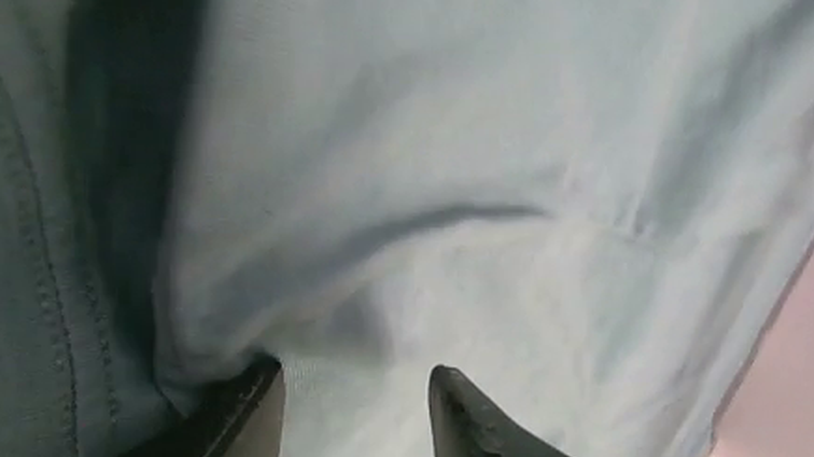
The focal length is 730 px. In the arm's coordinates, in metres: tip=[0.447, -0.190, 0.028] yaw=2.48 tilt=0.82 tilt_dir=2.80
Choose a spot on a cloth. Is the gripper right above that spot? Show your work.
Cloth: pixel (497, 105)
Going straight down, the gripper lands at: (308, 351)
Error right in the image ≈ 0.058 m
Error up in the image ≈ 0.040 m
Image right, in the arm's axes = (cos(yaw), sin(yaw)) = (cos(2.48), sin(2.48)) = (-0.789, 0.614)
Image up, in the arm's axes = (-sin(yaw), cos(yaw)) = (-0.614, -0.789)
Move = error right × image right + error up × image up = 0.058 × (-0.789, 0.614) + 0.040 × (-0.614, -0.789) = (-0.070, 0.004) m
Target = tip + move = (0.447, -0.190) + (-0.070, 0.004) = (0.377, -0.186) m
Distance to move = √((-0.070)² + 0.004²) = 0.070 m
Lined up (within 0.02 m)? 0.070 ≥ 0.02, so no
